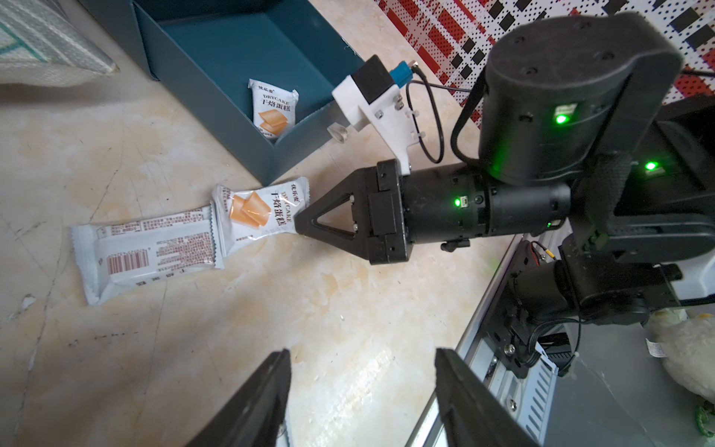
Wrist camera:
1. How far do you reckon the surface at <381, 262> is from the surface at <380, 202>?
1.6 inches.
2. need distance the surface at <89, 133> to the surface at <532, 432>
19.1 inches.
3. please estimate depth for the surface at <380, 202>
7.0 inches.
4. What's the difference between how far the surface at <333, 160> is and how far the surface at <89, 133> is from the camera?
4.1 inches.
